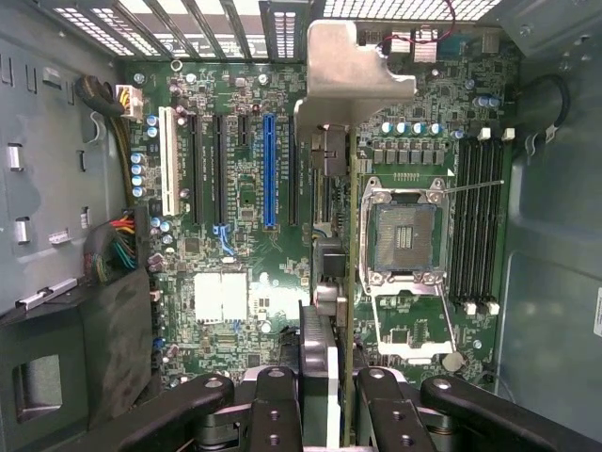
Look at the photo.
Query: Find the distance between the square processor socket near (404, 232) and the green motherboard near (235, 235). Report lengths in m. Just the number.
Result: 0.145
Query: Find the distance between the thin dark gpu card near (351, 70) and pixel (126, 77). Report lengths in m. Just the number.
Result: 0.268
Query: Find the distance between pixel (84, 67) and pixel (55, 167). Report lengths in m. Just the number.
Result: 0.077
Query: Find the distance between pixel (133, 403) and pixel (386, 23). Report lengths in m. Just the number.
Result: 0.339
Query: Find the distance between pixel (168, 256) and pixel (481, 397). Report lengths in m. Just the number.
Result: 0.277
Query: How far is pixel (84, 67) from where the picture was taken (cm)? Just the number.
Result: 24.9
